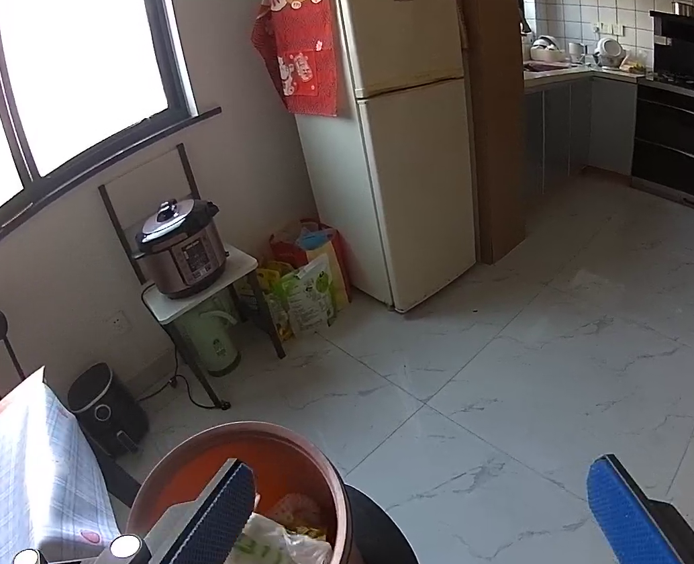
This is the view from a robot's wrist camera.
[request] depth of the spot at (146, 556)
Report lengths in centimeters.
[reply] 6.8 cm
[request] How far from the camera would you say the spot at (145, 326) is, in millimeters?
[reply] 1593 mm
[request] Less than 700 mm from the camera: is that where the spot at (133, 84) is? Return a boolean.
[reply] False
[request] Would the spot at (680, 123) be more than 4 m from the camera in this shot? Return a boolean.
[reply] False
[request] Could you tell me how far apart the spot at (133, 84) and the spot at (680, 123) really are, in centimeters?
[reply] 289.2 cm
